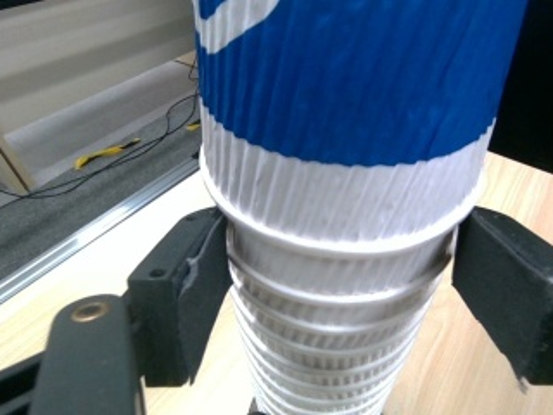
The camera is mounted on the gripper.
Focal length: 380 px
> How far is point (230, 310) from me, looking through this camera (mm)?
379 mm.
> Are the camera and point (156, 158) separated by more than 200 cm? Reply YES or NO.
NO.
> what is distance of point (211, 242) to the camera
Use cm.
8.7 cm.
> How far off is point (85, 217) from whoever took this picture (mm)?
1403 mm.
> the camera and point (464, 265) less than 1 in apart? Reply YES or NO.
NO.
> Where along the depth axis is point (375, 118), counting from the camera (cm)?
6.0 cm.
